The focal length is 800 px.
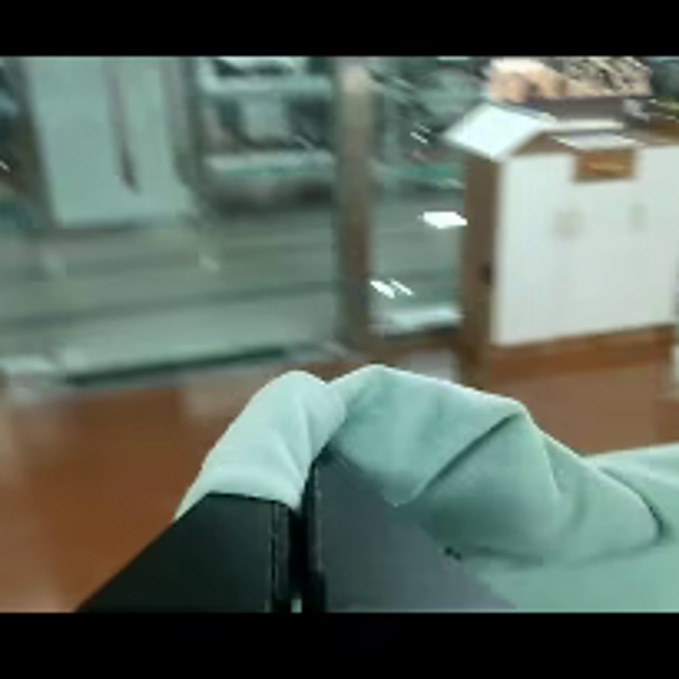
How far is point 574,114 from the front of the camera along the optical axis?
279.4 cm

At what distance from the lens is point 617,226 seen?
2.666 meters

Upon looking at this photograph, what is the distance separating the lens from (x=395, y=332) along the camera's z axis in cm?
292.7

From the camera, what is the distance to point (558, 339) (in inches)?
109.46

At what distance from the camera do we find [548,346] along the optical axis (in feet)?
9.085

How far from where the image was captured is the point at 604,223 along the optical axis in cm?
264.7

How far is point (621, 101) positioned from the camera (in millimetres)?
2801

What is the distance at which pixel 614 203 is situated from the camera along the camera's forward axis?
2626mm

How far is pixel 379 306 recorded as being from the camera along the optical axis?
9.650 ft
